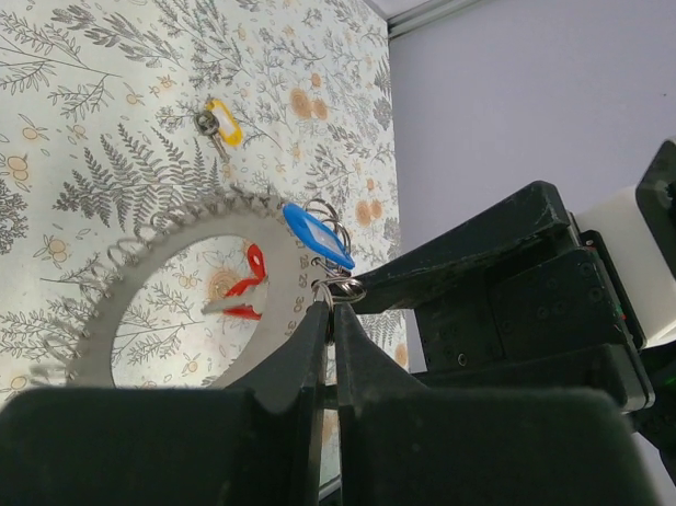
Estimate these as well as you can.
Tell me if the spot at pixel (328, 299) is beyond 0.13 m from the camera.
yes
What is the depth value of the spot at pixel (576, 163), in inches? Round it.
approximately 25 in
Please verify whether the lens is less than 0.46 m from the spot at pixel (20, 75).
yes
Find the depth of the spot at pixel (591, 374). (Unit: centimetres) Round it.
approximately 14 cm
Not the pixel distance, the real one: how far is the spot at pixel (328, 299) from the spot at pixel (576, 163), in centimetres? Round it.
approximately 62 cm
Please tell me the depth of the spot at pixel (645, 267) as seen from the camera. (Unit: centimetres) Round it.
approximately 15 cm
